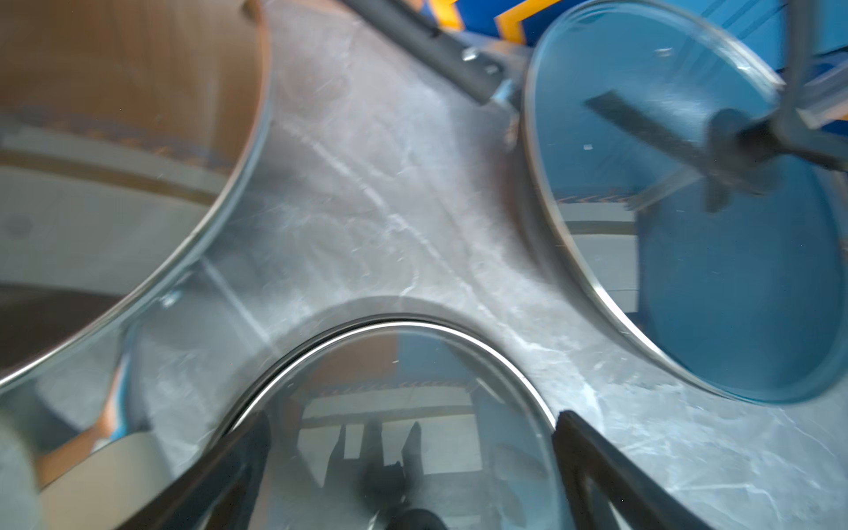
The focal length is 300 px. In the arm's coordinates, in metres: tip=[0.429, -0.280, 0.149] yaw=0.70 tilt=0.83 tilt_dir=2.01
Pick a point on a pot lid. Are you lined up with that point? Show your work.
Pot lid: at (413, 425)
Spot straight below the gripper: (368, 396)
Gap right in the image: about 0.034 m
Gap up in the image: about -0.019 m
Image right, in the arm's axes = (cos(yaw), sin(yaw)) = (cos(0.70), sin(0.70)) = (0.765, 0.644)
Image up, in the arm's axes = (-sin(yaw), cos(yaw)) = (-0.644, 0.765)
Move = gap right * image right + gap up * image up = 0.034 * (0.765, 0.644) + (-0.019) * (-0.644, 0.765) = (0.038, 0.007) m
Target = tip + move = (0.429, -0.280) + (0.038, 0.007) = (0.467, -0.273) m
Length of the move = sqrt(0.038^2 + 0.007^2) = 0.039 m
Lined up (within 0.02 m)? 0.039 >= 0.02, so no
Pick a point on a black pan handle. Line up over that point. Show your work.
Black pan handle: at (457, 61)
Spot straight below the gripper: (368, 396)
Gap right in the image: about 0.038 m
Gap up in the image: about 0.192 m
Image right, in the arm's axes = (cos(yaw), sin(yaw)) = (cos(0.70), sin(0.70)) = (0.765, 0.644)
Image up, in the arm's axes = (-sin(yaw), cos(yaw)) = (-0.644, 0.765)
Move = gap right * image right + gap up * image up = 0.038 * (0.765, 0.644) + 0.192 * (-0.644, 0.765) = (-0.095, 0.171) m
Target = tip + move = (0.429, -0.280) + (-0.095, 0.171) = (0.334, -0.109) m
Length of the move = sqrt((-0.095)^2 + 0.171^2) = 0.196 m
Lined up to begin with (within 0.02 m)? 0.196 >= 0.02, so no
